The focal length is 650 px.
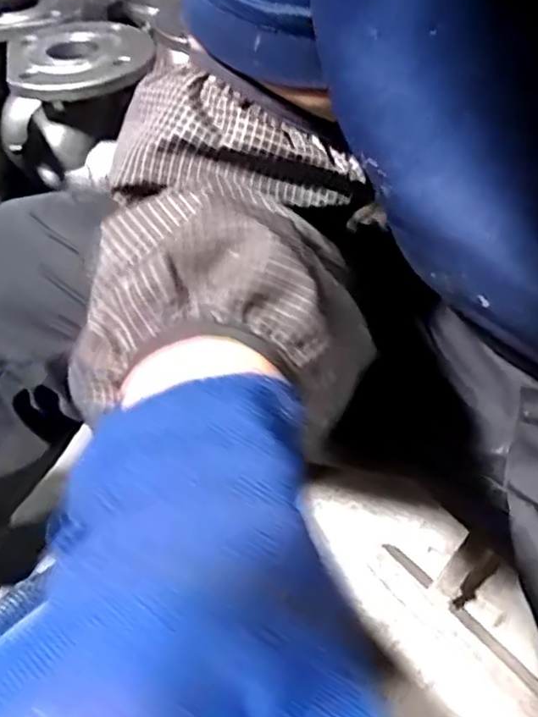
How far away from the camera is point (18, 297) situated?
0.43m

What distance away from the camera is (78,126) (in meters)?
0.68

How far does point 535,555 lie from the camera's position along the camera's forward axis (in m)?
0.35

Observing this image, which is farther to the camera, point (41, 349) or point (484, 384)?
point (41, 349)

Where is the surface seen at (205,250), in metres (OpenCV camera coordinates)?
(-0.021, -0.035, 0.212)

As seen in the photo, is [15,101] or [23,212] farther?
[15,101]

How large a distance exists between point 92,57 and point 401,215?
0.52 metres

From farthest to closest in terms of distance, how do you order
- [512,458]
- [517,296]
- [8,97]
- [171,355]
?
[8,97] > [512,458] > [517,296] > [171,355]

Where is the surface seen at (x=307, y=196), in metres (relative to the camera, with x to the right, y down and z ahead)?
(0.016, -0.069, 0.272)

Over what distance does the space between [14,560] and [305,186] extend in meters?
0.58

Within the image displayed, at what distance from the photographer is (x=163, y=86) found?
0.875 feet

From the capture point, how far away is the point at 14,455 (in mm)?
527

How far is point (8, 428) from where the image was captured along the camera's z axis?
1.678 ft

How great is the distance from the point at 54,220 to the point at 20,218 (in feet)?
0.07

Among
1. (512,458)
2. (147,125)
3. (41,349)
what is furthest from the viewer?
(41,349)

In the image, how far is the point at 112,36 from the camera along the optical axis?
26.22 inches

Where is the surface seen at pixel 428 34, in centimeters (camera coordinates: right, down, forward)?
(5.1, -10.5, 20.5)

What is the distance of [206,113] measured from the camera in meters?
0.26

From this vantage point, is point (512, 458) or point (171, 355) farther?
point (512, 458)

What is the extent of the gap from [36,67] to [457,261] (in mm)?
545

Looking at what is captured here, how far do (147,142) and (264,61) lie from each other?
57 mm

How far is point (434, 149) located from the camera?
22.4cm

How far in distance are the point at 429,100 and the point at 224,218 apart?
0.08 metres
